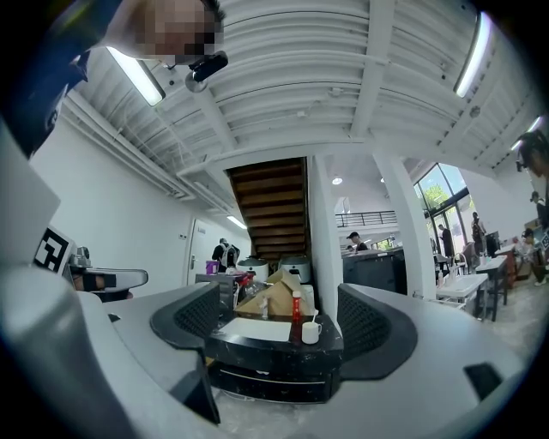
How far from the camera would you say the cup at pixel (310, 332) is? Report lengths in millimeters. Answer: Depth: 506 mm.
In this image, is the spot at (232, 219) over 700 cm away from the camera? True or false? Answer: false
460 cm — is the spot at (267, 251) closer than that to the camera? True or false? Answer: true
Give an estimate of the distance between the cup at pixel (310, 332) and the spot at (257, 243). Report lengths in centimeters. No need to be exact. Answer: The distance is about 254 cm.
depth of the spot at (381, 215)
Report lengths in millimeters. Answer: Estimated at 5982 mm.
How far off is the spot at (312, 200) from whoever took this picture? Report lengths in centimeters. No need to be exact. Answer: That's 218 cm.
